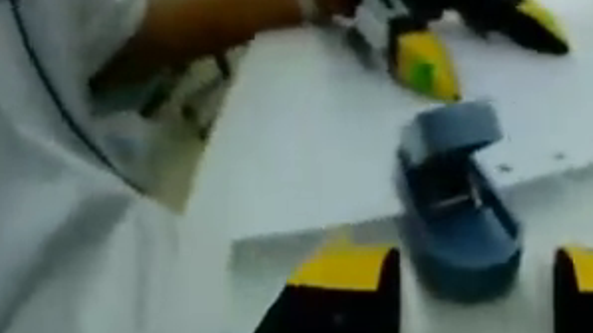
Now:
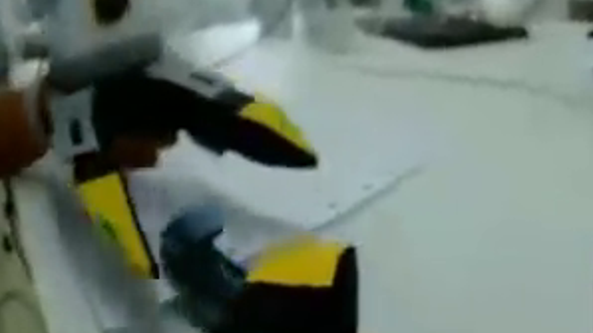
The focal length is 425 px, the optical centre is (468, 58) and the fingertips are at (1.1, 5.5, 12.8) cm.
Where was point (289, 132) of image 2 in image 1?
[555, 30]
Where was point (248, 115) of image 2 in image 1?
[522, 11]
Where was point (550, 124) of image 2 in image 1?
out of view
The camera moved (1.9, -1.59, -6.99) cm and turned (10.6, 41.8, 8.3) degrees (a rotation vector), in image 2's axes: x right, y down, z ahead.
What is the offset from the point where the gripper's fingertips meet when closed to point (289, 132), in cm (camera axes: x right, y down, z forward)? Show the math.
Same point in image 1: (555, 30)
Lens distortion: too large to triangulate
Estimated depth ~ 19.0 cm
Right of the camera ~ -8.6 cm
Down from the camera ~ 3.6 cm
Offset = (right, down, depth) - fingertips = (-8.6, 3.6, 19.0) - (1.1, 5.5, 12.8) = (-9.7, -1.9, 6.2) cm
Between the fingers? no
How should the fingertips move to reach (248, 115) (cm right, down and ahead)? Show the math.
Same point in image 1: (522, 11)
Lens distortion: too large to triangulate
Estimated depth ~ 18.5 cm
Right of the camera ~ -10.7 cm
Down from the camera ~ 2.8 cm
Offset = (right, down, depth) - fingertips = (-10.7, 2.8, 18.5) - (1.1, 5.5, 12.8) = (-11.8, -2.7, 5.7) cm
Between the fingers? no
